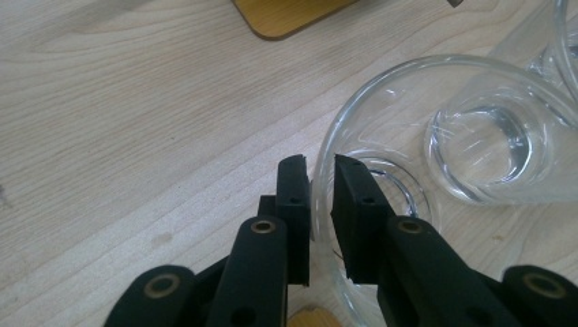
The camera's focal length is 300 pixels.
- estimated 3D distance, point 233,100 to point 334,45: 0.067 meters
- lens-to-point 233,100 distance: 0.158 meters
- straight-line distance point 62,30 to point 71,217: 0.103 meters
- point 415,172 camera range: 0.154 meters
- point 334,45 z-depth: 0.171 meters
- measured depth of point 344,61: 0.169 meters
- point 62,30 depth estimate: 0.160 meters
